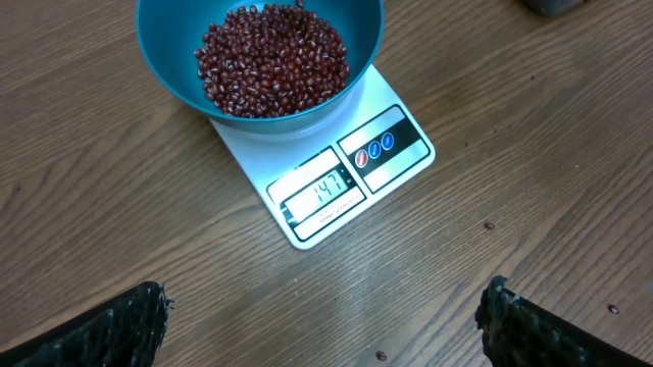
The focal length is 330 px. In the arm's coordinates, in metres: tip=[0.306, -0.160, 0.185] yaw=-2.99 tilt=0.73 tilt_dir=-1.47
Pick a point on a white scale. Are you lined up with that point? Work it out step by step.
White scale: at (322, 169)
Going straight down, the gripper lands at: (316, 285)
Gap right in the picture ≈ 0.003 m
Gap up in the picture ≈ 0.096 m
Picture right, in the arm's axes = (cos(yaw), sin(yaw)) = (cos(-2.99), sin(-2.99)) = (-0.989, -0.151)
Picture up, in the arm's axes = (-sin(yaw), cos(yaw)) = (0.151, -0.989)
Move = gap right * picture right + gap up * picture up = 0.003 * (-0.989, -0.151) + 0.096 * (0.151, -0.989) = (0.012, -0.095) m
New position = tip + move = (0.306, -0.160) + (0.012, -0.095) = (0.318, -0.255) m
Distance to move = sqrt(0.012^2 + (-0.095)^2) = 0.096 m
Lined up (within 0.02 m)? 0.096 >= 0.02, so no
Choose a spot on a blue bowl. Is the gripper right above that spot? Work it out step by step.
Blue bowl: at (173, 20)
Going straight down, the gripper lands at: (316, 285)
Gap right in the picture ≈ -0.111 m
Gap up in the picture ≈ 0.192 m
Picture right, in the arm's axes = (cos(yaw), sin(yaw)) = (cos(-2.99), sin(-2.99)) = (-0.989, -0.151)
Picture up, in the arm's axes = (-sin(yaw), cos(yaw)) = (0.151, -0.989)
Move = gap right * picture right + gap up * picture up = -0.111 * (-0.989, -0.151) + 0.192 * (0.151, -0.989) = (0.139, -0.173) m
New position = tip + move = (0.306, -0.160) + (0.139, -0.173) = (0.445, -0.333) m
Distance to move = sqrt(0.139^2 + (-0.173)^2) = 0.222 m
Lined up (within 0.02 m)? 0.222 >= 0.02, so no
